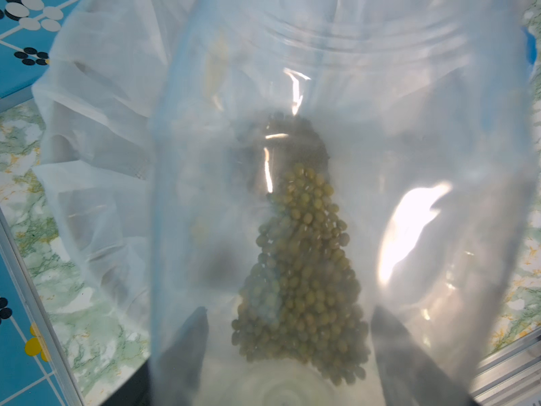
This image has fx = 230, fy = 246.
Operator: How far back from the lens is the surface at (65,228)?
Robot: roughly 0.124 m
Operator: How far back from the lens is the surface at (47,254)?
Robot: roughly 0.406 m
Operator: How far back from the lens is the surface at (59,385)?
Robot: roughly 0.426 m
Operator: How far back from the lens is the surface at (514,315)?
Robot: roughly 0.384 m
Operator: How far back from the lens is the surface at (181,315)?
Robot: roughly 0.210 m
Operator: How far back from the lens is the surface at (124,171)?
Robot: roughly 0.149 m
